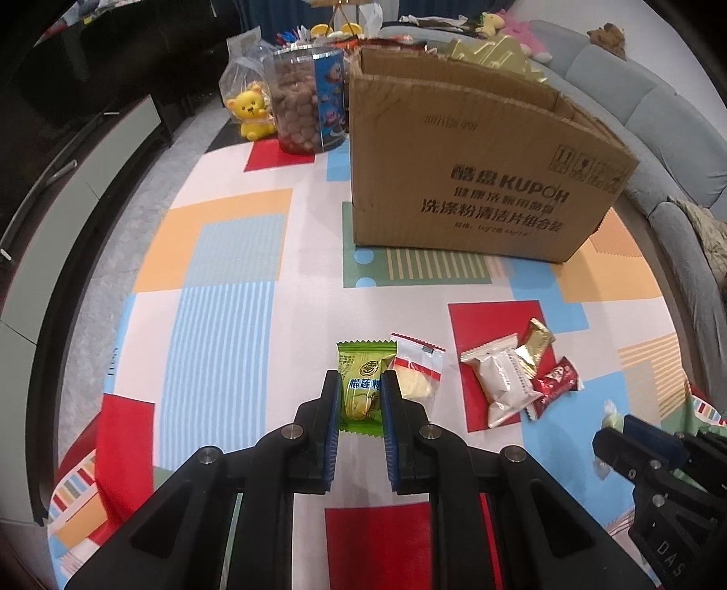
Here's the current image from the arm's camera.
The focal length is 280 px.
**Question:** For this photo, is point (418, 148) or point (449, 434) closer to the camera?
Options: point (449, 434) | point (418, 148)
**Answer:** point (449, 434)

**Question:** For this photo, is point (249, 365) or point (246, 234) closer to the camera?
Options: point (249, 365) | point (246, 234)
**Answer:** point (249, 365)

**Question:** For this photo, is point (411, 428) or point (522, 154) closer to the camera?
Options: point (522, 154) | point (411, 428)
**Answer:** point (411, 428)

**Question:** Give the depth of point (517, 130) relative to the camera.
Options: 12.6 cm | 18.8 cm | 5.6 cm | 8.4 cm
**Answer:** 12.6 cm

